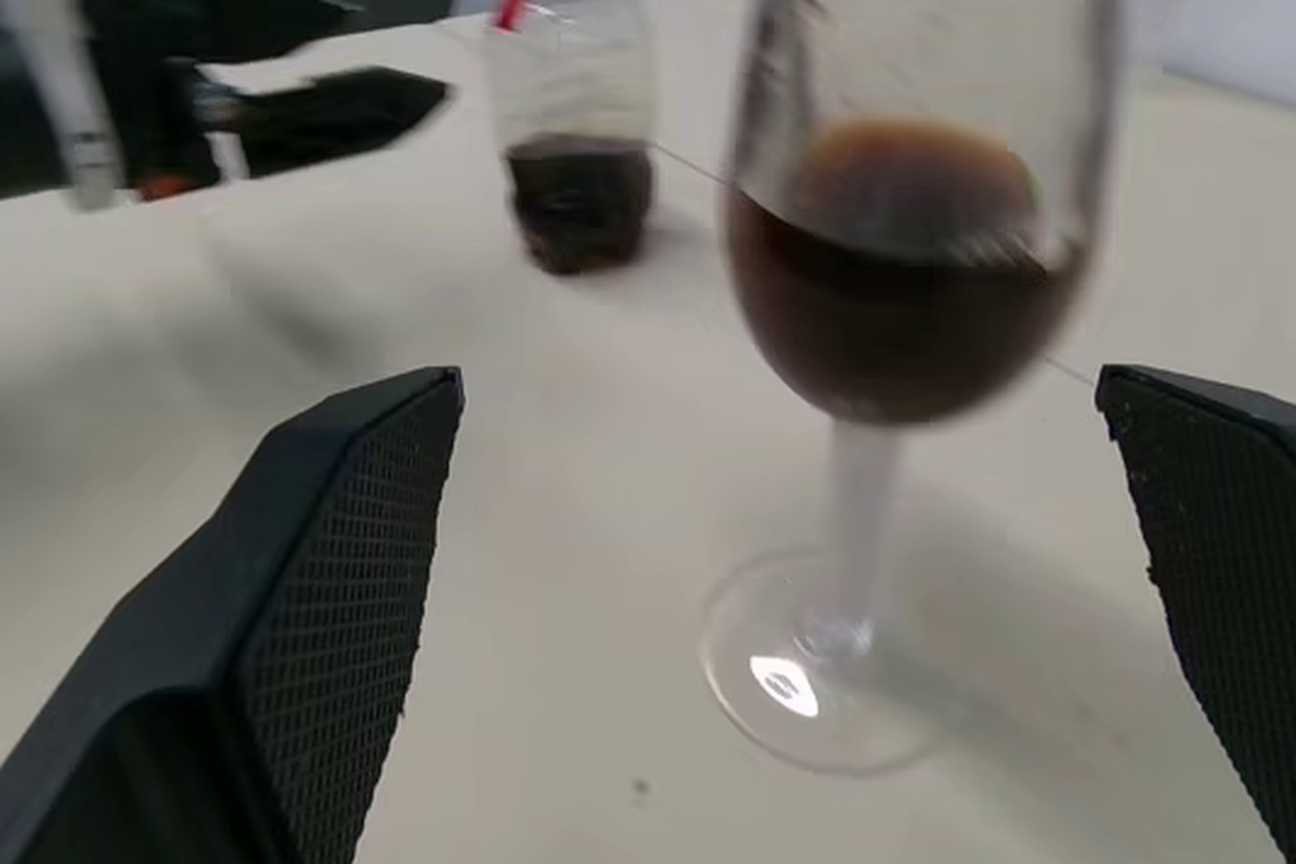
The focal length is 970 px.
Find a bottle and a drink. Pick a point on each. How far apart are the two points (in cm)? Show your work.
Bottle: at (569, 44), depth ≈ 36.8 cm
Drink: at (581, 185), depth ≈ 39.8 cm
Gap across the image ≈ 5.0 cm
Depth gap = 39.8 - 36.8 = 3.0 cm
Straight-line distance = √(gap across the image² + depth gap²) = √(5.0² + 3.0²) = 5.8 cm
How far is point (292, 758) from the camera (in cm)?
6.3
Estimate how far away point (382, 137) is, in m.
0.33
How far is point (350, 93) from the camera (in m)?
0.32
